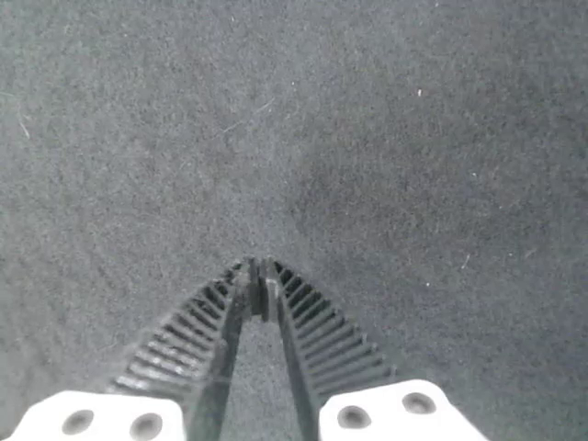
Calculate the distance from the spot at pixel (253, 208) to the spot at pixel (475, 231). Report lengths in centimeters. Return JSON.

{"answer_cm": 7.4}

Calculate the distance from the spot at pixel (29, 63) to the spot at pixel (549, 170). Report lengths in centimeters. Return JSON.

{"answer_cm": 18.4}

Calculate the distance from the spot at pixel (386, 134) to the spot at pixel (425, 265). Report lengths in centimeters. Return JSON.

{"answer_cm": 4.5}

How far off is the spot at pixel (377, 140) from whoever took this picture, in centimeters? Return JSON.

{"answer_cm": 13.7}

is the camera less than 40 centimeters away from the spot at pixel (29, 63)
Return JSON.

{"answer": true}

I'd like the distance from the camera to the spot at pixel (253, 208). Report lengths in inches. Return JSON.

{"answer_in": 5.8}

